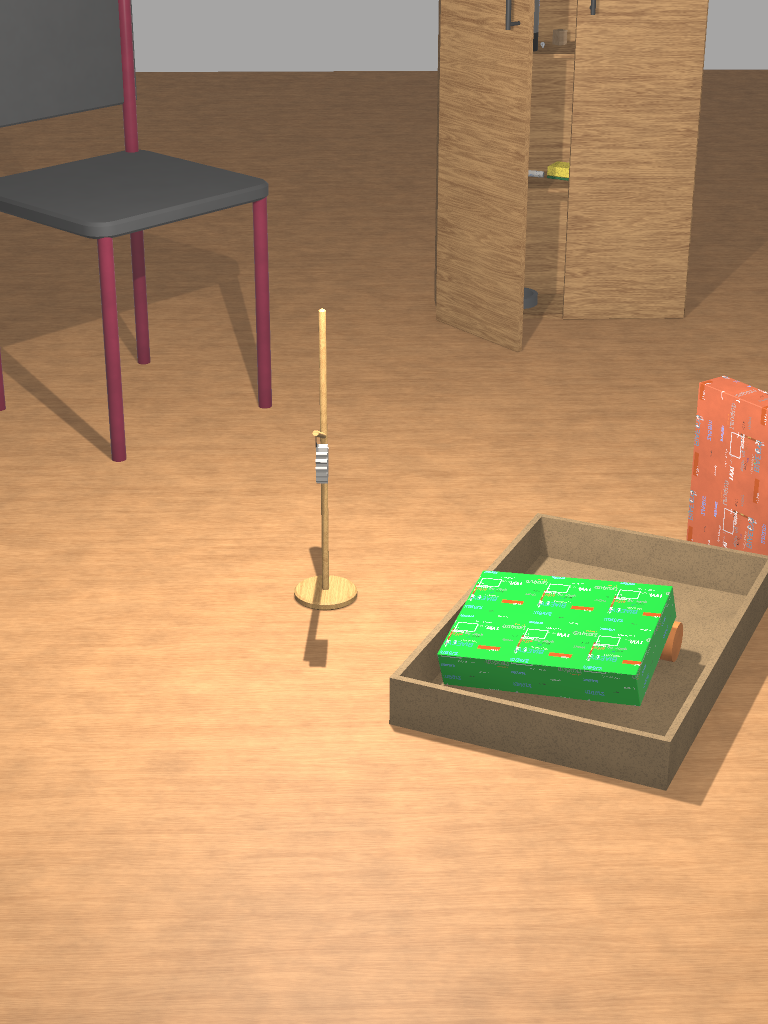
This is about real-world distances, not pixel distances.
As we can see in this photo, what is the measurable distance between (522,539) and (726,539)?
338 mm

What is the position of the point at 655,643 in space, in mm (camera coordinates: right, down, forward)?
(384, 186, 2502)

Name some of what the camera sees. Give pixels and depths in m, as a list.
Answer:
- box (559, 637): 2.520 m

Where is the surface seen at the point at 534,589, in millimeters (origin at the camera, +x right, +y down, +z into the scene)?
(223, 115, 2624)

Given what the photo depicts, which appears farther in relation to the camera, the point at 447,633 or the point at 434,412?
the point at 434,412

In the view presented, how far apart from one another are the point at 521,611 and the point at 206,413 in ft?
3.838

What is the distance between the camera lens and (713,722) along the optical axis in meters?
2.485

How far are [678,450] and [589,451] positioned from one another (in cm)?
17.1

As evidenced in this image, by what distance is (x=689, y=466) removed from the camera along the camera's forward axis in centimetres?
331.6

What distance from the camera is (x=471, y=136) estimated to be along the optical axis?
12.545 feet

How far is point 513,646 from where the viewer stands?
2.523 m

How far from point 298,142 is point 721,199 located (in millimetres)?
1434

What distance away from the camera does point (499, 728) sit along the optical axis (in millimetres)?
2403

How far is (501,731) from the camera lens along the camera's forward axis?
94.62 inches

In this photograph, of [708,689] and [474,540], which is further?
[474,540]

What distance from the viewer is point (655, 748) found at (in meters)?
2.311

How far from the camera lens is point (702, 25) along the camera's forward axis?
3.826 metres

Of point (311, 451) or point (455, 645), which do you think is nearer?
point (455, 645)
